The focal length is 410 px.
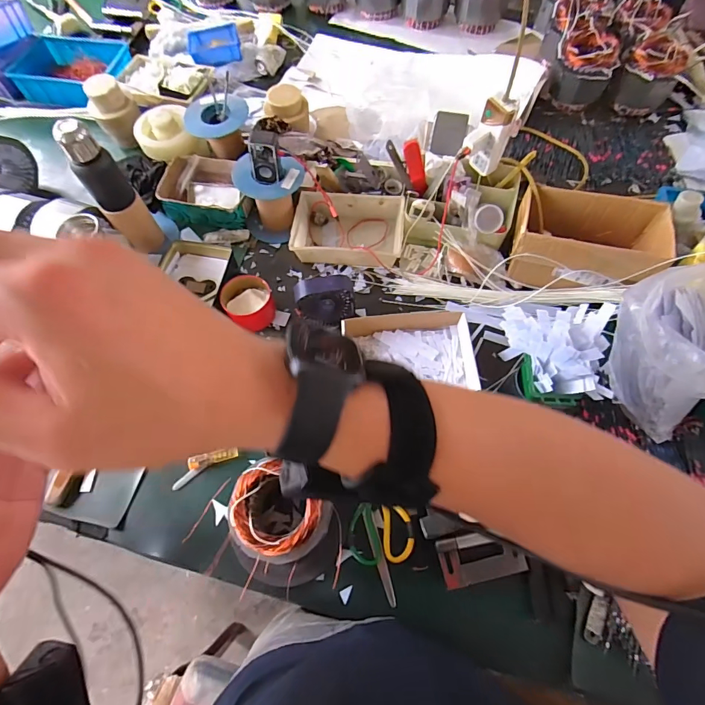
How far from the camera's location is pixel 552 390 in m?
0.67

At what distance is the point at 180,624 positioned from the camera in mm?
1343

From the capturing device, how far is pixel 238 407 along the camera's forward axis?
0.16 m

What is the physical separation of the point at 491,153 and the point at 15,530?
3.045ft

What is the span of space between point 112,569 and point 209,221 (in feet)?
3.90

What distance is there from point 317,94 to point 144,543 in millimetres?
1258

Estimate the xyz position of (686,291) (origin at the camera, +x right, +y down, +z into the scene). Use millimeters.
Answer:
(564, -102, 699)

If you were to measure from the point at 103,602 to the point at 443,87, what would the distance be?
193.0cm

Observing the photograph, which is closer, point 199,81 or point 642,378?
point 642,378

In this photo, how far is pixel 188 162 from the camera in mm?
1023

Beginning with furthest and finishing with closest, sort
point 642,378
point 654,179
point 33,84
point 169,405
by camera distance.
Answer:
point 33,84
point 654,179
point 642,378
point 169,405

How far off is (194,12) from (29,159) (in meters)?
0.77

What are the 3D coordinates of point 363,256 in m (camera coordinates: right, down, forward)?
(0.023, -0.214, 0.921)

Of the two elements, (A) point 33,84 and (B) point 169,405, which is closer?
(B) point 169,405

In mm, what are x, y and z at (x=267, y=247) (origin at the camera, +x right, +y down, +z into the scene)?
(-204, -250, 990)

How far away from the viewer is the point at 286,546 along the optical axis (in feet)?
1.89

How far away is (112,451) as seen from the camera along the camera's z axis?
0.469 ft

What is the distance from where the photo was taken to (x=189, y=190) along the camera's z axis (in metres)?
1.00

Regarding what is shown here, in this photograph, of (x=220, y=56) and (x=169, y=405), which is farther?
(x=220, y=56)

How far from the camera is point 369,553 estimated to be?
697 millimetres

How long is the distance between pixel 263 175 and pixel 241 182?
4.9 centimetres

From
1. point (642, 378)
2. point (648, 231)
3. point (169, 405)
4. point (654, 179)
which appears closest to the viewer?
point (169, 405)

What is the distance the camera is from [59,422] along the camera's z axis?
133 millimetres
